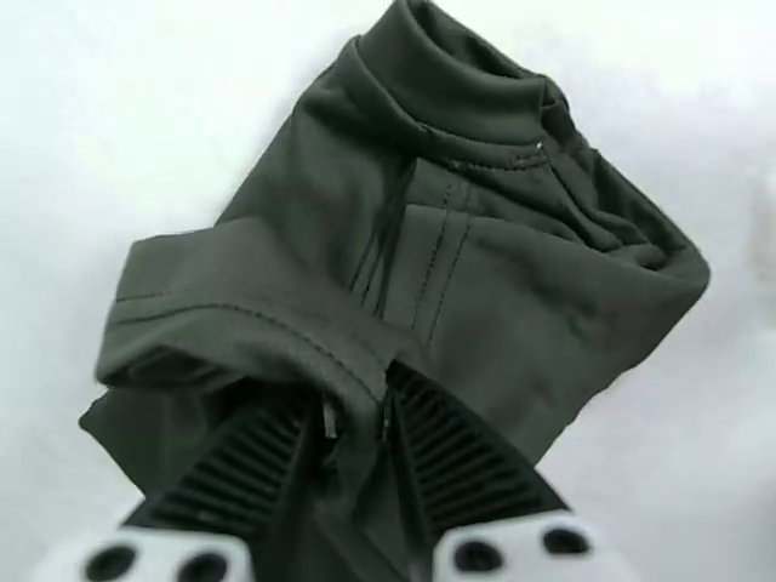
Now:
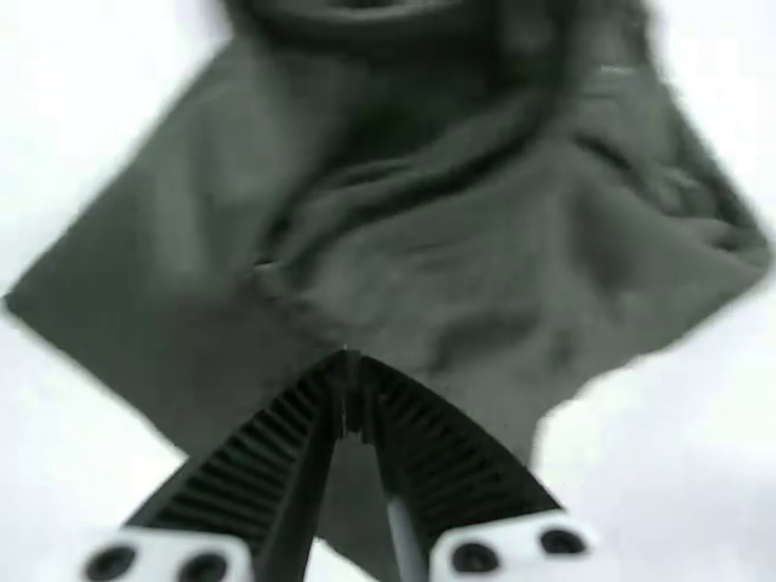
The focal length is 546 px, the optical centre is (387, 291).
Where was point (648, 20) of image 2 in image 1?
[554, 107]
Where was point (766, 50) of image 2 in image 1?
[659, 111]
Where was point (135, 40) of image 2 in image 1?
[183, 186]
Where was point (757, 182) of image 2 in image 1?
[684, 213]
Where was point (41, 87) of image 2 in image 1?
[118, 229]
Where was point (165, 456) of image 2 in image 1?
hidden
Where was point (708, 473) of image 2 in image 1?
[731, 491]
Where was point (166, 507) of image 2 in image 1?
on the gripper
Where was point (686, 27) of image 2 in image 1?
[587, 107]
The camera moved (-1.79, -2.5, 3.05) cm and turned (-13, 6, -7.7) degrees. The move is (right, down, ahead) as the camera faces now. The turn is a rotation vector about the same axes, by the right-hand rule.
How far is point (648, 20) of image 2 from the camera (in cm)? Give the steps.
Same point in image 1: (554, 107)
Lens distortion: small
Corrected for the turn = (554, 107) rotated by (13, -6, 7.7) degrees = (540, -13)
Parallax in x = 540 − 648 = -108 px
Pixels from centre = 540 − 387 = 153 px
Depth = (focal length × move right − pixels from centre × move ahead) / parallax = (546 × (-1.79) − 153 × 3.05) / (-108) = (-977.34 − 466.65) / (-108) = -1443.99 / (-108) = 13.4 cm
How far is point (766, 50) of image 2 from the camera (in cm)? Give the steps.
Same point in image 1: (659, 111)
Lens distortion: small
Corrected for the turn = (659, 111) rotated by (13, -6, 7.7) degrees = (644, 12)
Parallax in x = 644 − 766 = -122 px
Pixels from centre = 644 − 387 = 257 px
Depth = (focal length × move right − pixels from centre × move ahead) / parallax = (546 × (-1.79) − 257 × 3.05) / (-122) = (-977.34 − 783.85) / (-122) = -1761.19 / (-122) = 14.4 cm
